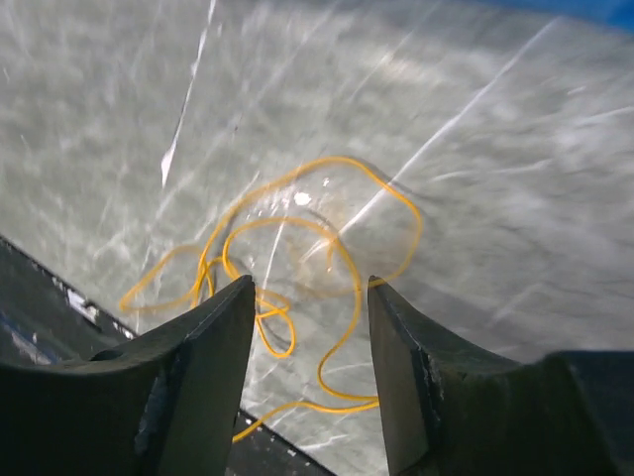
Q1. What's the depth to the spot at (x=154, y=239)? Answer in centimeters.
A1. roughly 23.8 cm

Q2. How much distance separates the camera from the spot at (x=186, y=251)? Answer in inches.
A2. roughly 9.1 in

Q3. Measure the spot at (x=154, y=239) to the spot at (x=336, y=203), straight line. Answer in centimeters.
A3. roughly 12.1 cm

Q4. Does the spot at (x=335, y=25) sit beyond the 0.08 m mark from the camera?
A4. yes

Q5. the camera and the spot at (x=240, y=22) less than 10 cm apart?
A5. no

